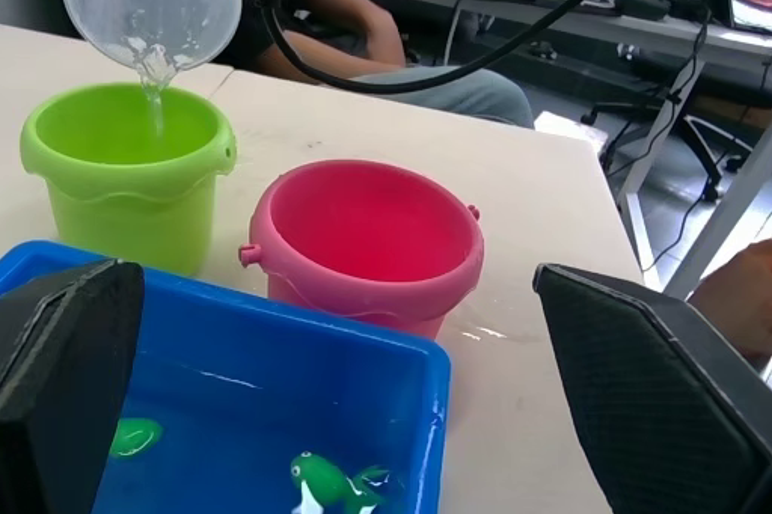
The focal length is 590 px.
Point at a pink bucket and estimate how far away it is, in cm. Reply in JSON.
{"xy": [361, 240], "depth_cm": 33.3}
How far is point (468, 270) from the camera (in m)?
0.261
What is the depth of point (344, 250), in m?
0.333
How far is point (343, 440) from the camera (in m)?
0.257
